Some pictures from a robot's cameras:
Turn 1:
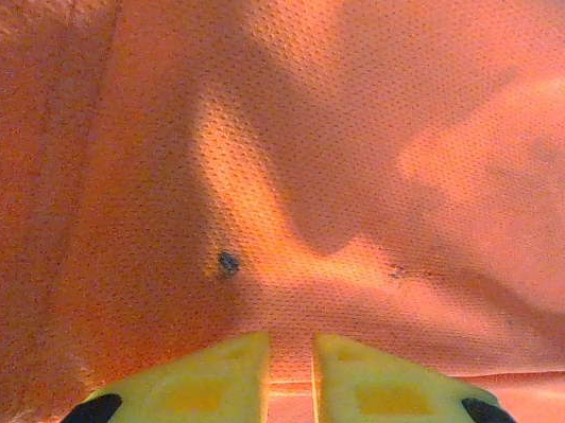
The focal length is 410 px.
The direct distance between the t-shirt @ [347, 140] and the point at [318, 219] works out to 0.022m.
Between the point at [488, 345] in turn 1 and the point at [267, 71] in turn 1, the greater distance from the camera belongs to the point at [488, 345] in turn 1.
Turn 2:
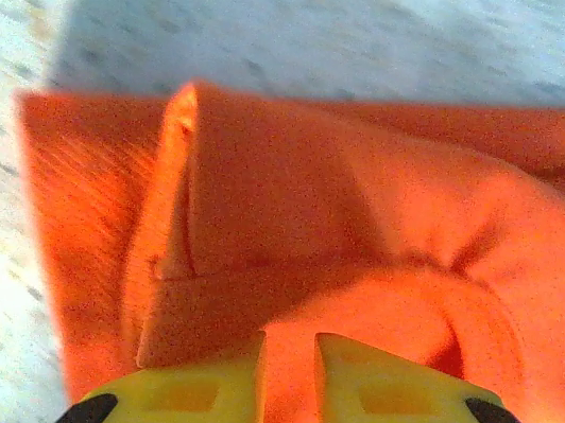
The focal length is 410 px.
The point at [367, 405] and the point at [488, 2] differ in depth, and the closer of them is the point at [367, 405].
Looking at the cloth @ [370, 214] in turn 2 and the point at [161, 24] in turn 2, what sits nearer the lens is the point at [161, 24] in turn 2.
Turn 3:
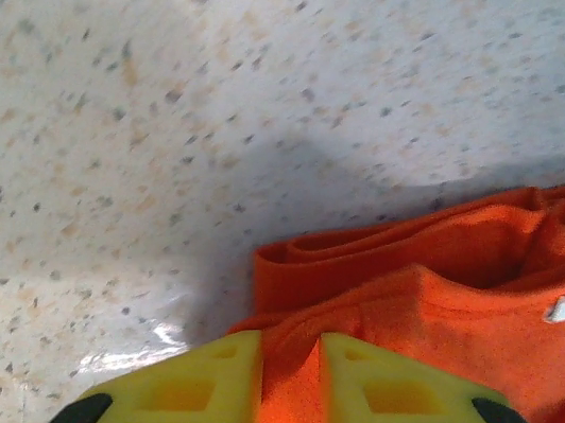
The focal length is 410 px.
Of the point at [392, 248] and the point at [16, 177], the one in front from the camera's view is the point at [16, 177].
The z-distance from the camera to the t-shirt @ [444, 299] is 0.120m.
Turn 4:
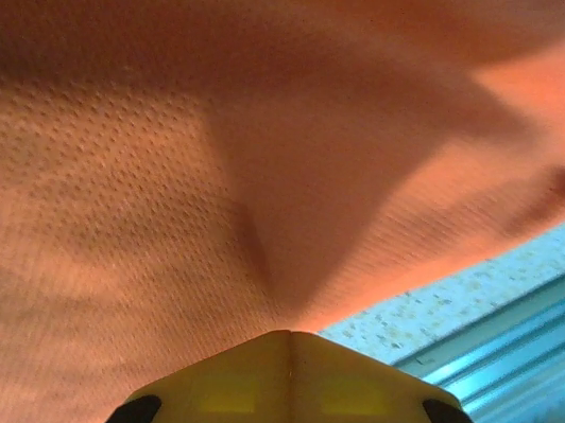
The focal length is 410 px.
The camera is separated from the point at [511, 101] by 0.106m.
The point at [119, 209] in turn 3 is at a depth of 0.103m.
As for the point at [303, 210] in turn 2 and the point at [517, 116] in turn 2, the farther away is the point at [517, 116] in turn 2.
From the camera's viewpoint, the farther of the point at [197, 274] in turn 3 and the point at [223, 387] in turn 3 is the point at [197, 274] in turn 3.
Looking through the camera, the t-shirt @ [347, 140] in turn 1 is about 0.103m away.
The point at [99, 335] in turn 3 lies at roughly 0.110m from the camera.
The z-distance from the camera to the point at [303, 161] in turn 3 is 0.117m.
